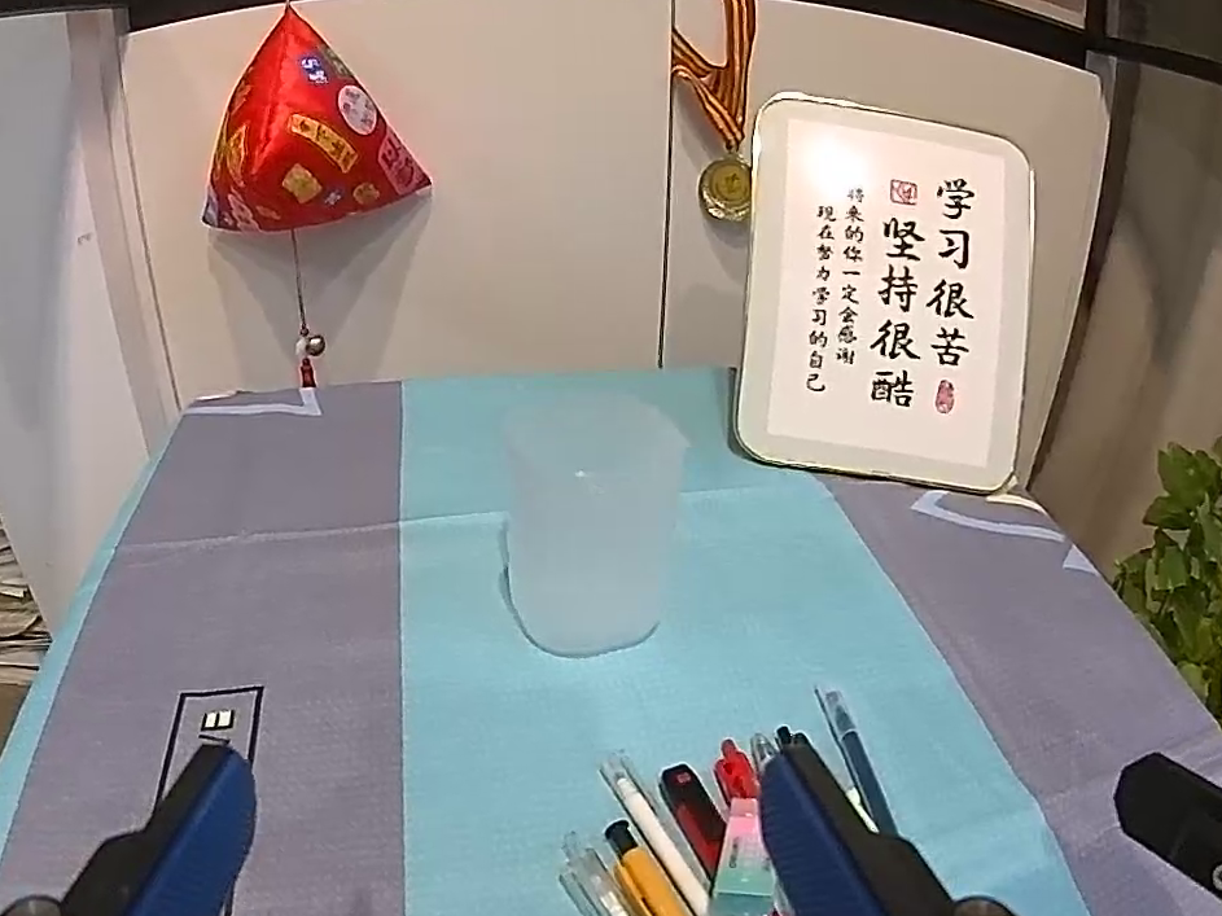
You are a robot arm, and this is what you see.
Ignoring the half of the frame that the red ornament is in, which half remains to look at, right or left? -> right
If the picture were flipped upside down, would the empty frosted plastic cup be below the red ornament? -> no
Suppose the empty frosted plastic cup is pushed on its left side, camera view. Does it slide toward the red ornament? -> no
